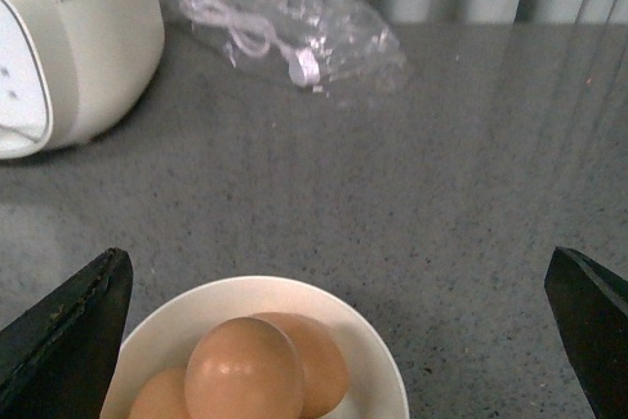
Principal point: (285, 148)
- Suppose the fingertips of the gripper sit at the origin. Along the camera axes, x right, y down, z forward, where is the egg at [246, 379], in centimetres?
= (-2.0, 5.2, 6.4)
